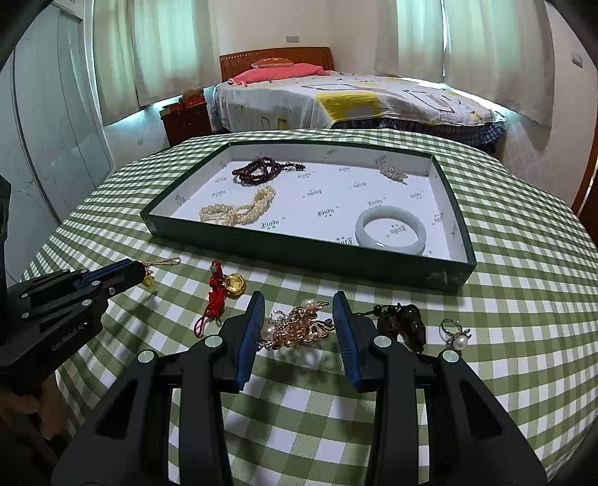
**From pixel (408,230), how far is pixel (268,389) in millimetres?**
Around 189 mm.

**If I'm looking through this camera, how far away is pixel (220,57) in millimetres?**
Around 1748 mm.

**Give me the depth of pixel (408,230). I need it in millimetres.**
213 mm from the camera.

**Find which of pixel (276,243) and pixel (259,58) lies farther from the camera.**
Pixel (259,58).

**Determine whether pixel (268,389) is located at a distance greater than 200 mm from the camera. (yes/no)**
No.

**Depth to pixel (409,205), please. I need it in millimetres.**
About 243 mm from the camera.

